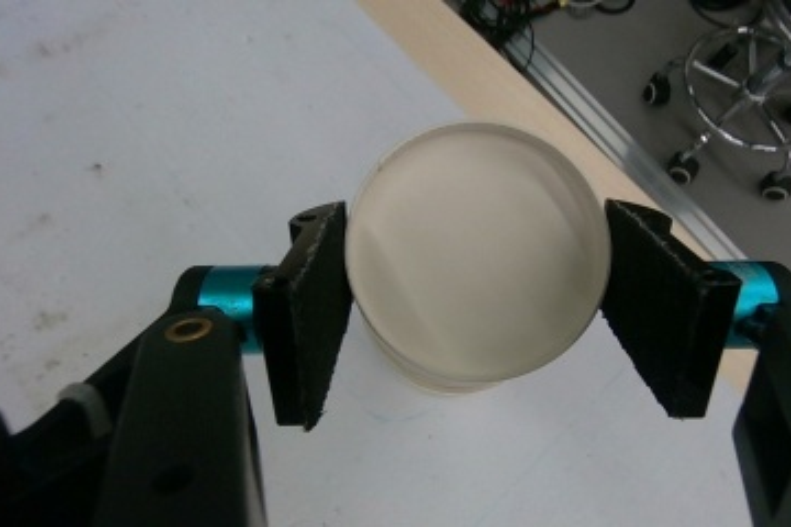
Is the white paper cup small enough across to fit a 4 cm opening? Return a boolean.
False

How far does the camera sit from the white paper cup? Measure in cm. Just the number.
10.3

